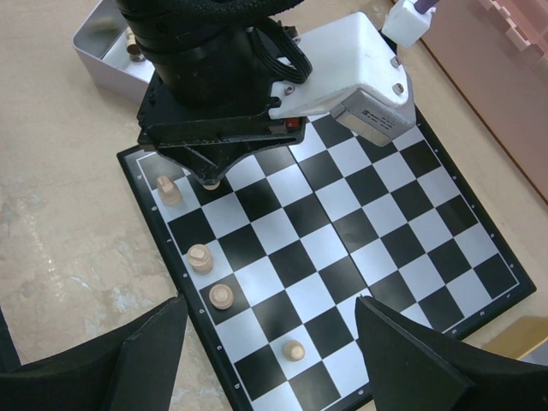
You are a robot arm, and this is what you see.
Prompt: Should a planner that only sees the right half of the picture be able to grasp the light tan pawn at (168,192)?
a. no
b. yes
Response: a

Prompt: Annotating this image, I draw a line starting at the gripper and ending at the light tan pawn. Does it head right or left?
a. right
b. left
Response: b

